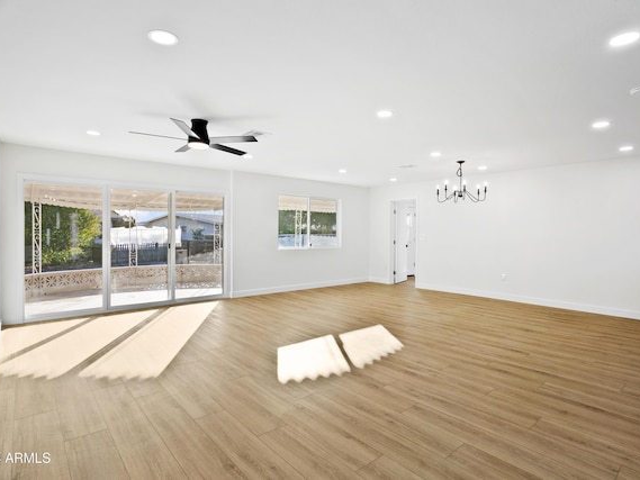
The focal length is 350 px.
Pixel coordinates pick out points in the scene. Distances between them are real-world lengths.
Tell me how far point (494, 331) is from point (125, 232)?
5.92m

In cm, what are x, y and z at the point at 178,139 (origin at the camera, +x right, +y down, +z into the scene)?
(-187, -133, 474)

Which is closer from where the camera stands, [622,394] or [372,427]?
[372,427]

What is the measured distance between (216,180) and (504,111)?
16.8 ft

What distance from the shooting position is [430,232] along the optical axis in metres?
8.08

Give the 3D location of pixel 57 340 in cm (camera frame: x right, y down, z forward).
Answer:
(-314, 120, 434)

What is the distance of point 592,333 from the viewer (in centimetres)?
458

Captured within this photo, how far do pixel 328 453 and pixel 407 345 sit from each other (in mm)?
2217

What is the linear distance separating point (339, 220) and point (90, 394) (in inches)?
264

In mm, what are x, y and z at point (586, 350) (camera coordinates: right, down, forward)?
(3026, 1250, 3920)

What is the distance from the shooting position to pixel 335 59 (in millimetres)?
2521

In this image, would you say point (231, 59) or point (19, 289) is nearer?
point (231, 59)

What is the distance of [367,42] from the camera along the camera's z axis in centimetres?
229

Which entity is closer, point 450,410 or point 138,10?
point 138,10

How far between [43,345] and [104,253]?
77.3 inches

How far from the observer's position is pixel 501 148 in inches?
196

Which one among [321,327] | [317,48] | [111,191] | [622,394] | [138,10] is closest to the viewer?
[138,10]

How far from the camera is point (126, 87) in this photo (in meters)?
3.07

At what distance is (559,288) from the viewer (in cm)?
616

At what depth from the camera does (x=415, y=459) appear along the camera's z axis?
2032mm

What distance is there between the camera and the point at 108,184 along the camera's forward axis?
5810mm

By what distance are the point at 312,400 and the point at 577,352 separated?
10.2ft

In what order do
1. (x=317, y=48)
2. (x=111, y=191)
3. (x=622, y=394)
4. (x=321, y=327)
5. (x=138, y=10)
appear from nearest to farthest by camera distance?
(x=138, y=10) → (x=317, y=48) → (x=622, y=394) → (x=321, y=327) → (x=111, y=191)
